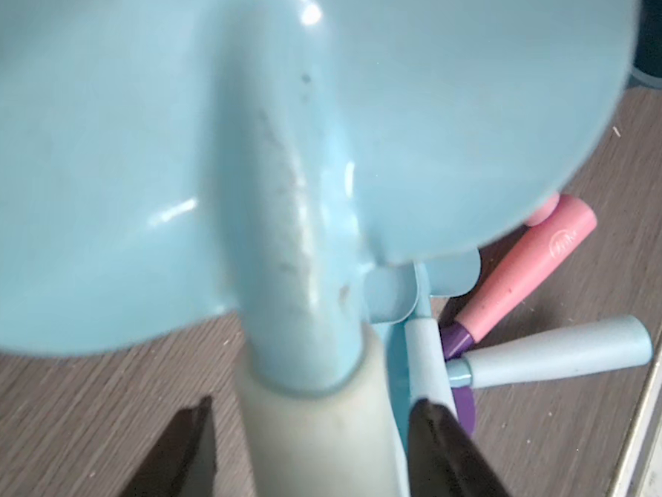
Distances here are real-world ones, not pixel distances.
Report the point-to-point distance between the point at (82, 437) and the point at (622, 304).
About 33.6 cm.
Of the two, the point at (82, 437) and the point at (592, 258), which is closest to the camera?
The point at (82, 437).
Estimate how far from the lens the point at (623, 386) is.
About 35.6 cm.
Which has more distance from the camera: the point at (623, 459) or the point at (448, 313)?
The point at (623, 459).
the depth at the point at (440, 417)?
About 8.6 cm.
Depth of the point at (622, 304) from the viewer?
About 36.2 cm.
